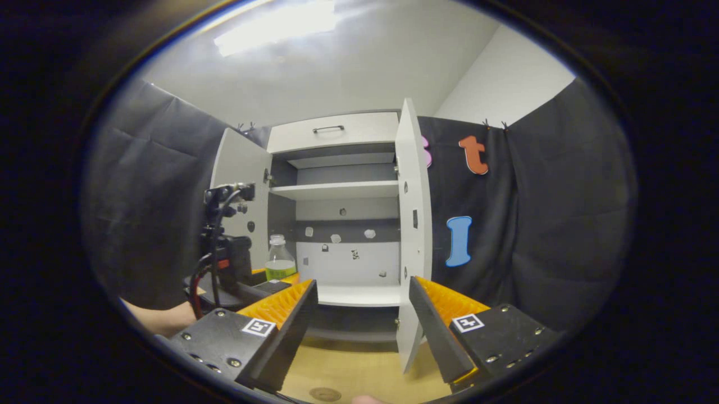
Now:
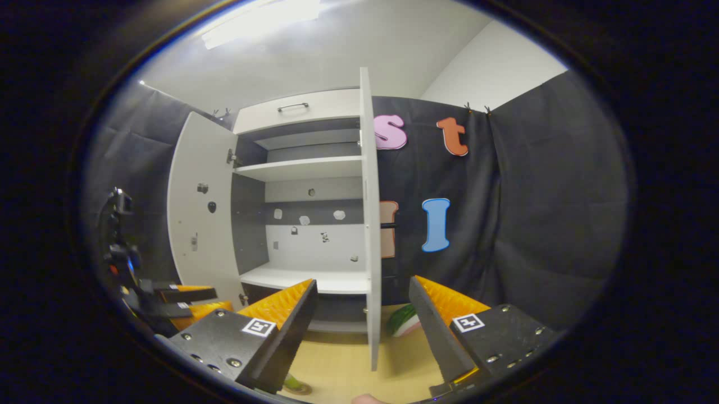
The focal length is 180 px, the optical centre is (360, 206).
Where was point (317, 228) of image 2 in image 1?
[347, 246]
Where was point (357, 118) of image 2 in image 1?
[392, 143]
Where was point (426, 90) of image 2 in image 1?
[440, 106]
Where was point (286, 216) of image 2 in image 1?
[317, 234]
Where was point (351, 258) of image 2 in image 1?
[380, 273]
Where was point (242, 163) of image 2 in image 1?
[277, 183]
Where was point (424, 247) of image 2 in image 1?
[448, 262]
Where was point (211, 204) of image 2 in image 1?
[250, 224]
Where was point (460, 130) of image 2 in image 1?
[481, 148]
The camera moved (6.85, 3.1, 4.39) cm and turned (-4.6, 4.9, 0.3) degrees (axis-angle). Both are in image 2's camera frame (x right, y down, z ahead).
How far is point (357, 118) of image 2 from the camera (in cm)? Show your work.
Same point in image 1: (392, 143)
Lens distortion: too large to triangulate
Depth ≈ 51.7 cm
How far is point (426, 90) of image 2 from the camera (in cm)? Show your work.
Same point in image 1: (440, 106)
Lens distortion: too large to triangulate
Depth ≈ 183.6 cm
